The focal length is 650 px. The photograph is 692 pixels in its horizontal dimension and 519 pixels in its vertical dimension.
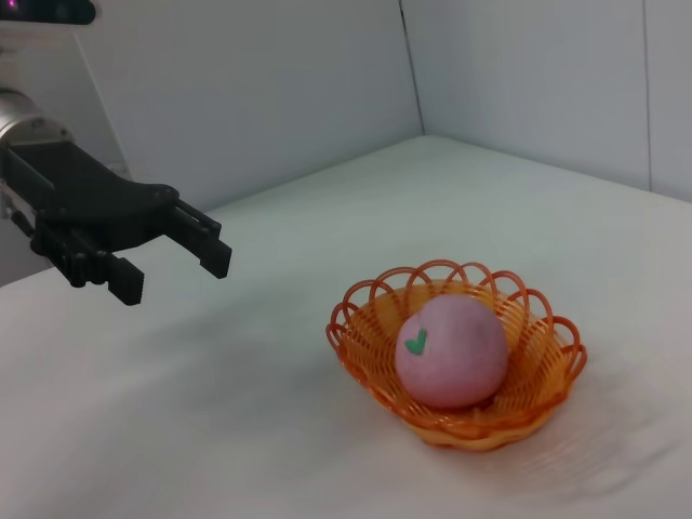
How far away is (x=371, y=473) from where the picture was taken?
35.7cm

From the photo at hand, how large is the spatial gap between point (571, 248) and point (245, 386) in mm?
281

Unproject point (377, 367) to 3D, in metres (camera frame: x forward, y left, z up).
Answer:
(0.427, -0.016, -0.069)

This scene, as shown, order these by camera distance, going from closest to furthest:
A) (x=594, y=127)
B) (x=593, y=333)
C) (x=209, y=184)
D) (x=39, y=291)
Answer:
(x=593, y=333) < (x=594, y=127) < (x=39, y=291) < (x=209, y=184)

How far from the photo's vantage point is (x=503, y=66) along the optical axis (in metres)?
0.722

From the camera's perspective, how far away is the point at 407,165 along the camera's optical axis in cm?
83.2

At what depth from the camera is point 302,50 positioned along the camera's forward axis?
0.842m

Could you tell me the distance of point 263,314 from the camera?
0.557 m

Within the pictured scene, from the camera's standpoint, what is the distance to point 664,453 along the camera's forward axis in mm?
324

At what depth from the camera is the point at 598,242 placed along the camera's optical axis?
0.531 meters

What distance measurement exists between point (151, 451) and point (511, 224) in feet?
1.190

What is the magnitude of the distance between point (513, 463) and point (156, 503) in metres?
0.201

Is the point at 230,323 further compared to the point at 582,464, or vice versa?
the point at 230,323

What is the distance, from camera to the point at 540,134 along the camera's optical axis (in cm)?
71.0

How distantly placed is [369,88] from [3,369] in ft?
1.841

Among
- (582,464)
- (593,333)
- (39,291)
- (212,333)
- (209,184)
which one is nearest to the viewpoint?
(582,464)

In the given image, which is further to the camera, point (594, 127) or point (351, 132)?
point (351, 132)

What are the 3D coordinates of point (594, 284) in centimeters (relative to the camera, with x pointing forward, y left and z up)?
(47.7, -17.5, -1.7)

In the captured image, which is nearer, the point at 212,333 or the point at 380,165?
the point at 212,333

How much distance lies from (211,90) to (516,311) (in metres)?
0.548

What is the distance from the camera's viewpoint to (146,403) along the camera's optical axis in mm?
474

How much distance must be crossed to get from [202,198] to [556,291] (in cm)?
52.4

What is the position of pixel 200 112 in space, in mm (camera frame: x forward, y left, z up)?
(822, 191, 185)
